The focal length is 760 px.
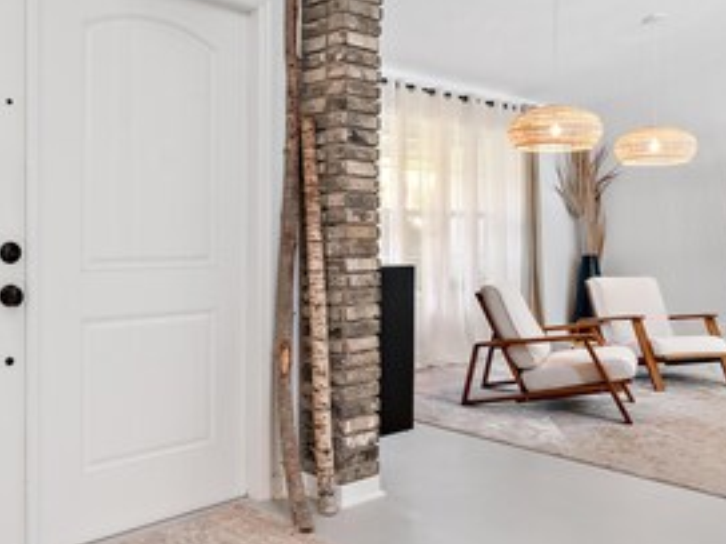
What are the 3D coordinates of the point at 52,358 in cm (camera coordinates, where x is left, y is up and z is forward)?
(105, -29, 245)

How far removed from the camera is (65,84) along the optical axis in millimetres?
2431

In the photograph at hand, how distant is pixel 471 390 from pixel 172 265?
10.7 ft

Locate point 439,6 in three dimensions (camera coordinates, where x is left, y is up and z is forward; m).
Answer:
(-0.52, 1.91, 5.47)

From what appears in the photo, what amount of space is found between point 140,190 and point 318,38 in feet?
3.14

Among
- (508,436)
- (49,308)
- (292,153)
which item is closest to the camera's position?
(49,308)

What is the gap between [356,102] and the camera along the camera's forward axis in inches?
119

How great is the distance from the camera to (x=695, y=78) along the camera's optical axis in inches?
307

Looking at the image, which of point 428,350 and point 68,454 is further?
point 428,350

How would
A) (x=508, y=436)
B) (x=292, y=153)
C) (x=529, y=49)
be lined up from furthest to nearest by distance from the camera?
(x=529, y=49) > (x=508, y=436) > (x=292, y=153)

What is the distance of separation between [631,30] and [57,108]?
5.60 metres

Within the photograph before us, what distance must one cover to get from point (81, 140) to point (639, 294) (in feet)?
15.9

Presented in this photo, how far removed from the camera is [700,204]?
7837mm

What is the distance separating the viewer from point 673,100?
7.93 metres

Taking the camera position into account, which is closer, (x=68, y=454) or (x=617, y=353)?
(x=68, y=454)

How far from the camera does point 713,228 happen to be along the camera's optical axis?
306 inches

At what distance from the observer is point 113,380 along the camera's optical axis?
2638mm

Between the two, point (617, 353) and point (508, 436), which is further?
point (617, 353)

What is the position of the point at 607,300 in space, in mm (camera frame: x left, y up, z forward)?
(-1794, -196, 6009)

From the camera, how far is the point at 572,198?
27.5 ft

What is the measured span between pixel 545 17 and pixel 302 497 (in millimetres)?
4573

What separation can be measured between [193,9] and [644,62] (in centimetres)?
587

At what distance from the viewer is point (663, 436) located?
14.5 feet
